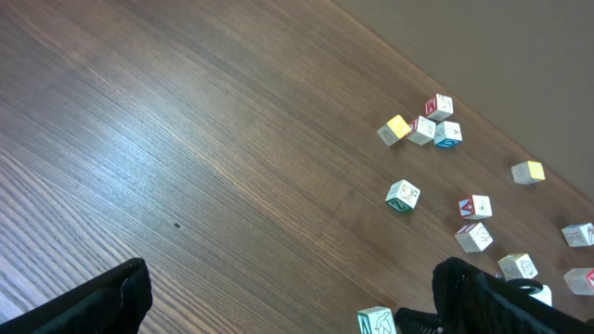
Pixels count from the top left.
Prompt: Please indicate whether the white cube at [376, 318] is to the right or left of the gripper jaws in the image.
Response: Right

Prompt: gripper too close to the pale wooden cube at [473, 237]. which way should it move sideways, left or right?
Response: Left

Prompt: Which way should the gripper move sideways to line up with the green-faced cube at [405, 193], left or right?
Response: Right

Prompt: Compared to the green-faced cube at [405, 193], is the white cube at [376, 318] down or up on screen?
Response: Down

